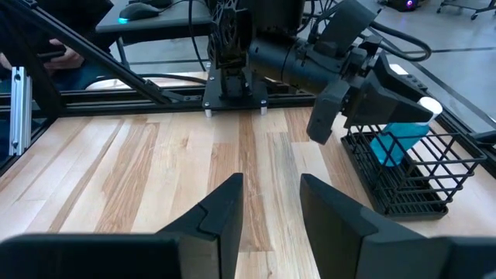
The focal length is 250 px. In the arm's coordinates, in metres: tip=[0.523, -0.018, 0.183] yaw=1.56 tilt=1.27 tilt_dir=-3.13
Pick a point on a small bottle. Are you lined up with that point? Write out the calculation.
Small bottle: pixel (412, 130)
Going straight down, the gripper lands: below the picture
Error right in the picture ~ 0.174 m
Error up in the picture ~ 0.159 m
Picture right, in the arm's axes = (cos(yaw), sin(yaw)) = (cos(1.56), sin(1.56)) = (0.011, 1.000)
Picture up, in the arm's axes = (-sin(yaw), cos(yaw)) = (-1.000, 0.011)
Move = error right * picture right + error up * picture up = 0.174 * (0.011, 1.000) + 0.159 * (-1.000, 0.011) = (-0.157, 0.176) m
Goal = tip + move = (0.523, -0.018) + (-0.157, 0.176) = (0.366, 0.158) m
Length of the move = sqrt((-0.157)**2 + 0.176**2) = 0.236 m
Lined up (within 0.02 m)? 0.236 >= 0.02, so no
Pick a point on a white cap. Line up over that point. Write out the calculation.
White cap: pixel (426, 101)
Going straight down, the gripper lands: below the picture
Error right in the picture ~ 0.170 m
Error up in the picture ~ 0.153 m
Picture right, in the arm's axes = (cos(yaw), sin(yaw)) = (cos(1.56), sin(1.56)) = (0.011, 1.000)
Picture up, in the arm's axes = (-sin(yaw), cos(yaw)) = (-1.000, 0.011)
Move = error right * picture right + error up * picture up = 0.170 * (0.011, 1.000) + 0.153 * (-1.000, 0.011) = (-0.151, 0.172) m
Goal = tip + move = (0.523, -0.018) + (-0.151, 0.172) = (0.372, 0.154) m
Length of the move = sqrt((-0.151)**2 + 0.172**2) = 0.229 m
Lined up before the move (within 0.02 m)? 0.229 >= 0.02, so no
